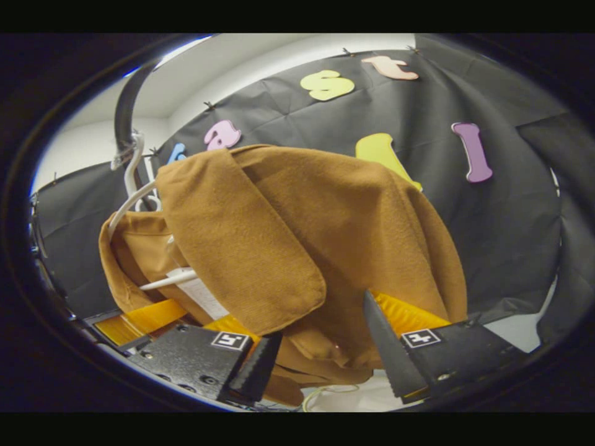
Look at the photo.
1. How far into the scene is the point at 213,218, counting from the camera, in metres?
Roughly 0.11 m
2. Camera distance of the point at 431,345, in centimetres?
Roughly 6 cm
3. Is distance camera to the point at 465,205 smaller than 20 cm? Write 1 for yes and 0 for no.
0
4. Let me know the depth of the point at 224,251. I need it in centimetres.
Roughly 11 cm
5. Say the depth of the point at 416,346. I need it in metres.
Roughly 0.06 m
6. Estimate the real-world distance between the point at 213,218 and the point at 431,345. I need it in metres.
Roughly 0.13 m
